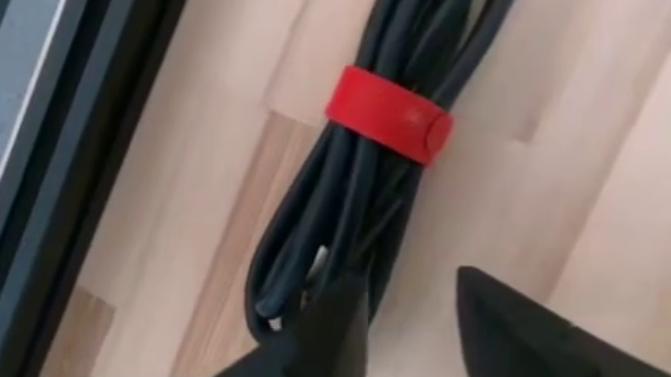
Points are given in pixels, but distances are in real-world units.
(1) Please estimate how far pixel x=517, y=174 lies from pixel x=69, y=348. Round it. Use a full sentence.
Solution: distance from pixel x=517, y=174 to pixel x=69, y=348 is roughly 0.14 m
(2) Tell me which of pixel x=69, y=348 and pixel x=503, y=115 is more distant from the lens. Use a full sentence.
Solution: Of pixel x=69, y=348 and pixel x=503, y=115, the more remote from the camera is pixel x=69, y=348.
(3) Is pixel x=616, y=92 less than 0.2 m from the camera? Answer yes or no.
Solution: Yes.
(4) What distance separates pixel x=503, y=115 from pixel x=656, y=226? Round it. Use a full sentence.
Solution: Taking depth into account, pixel x=503, y=115 and pixel x=656, y=226 are 0.05 m apart.
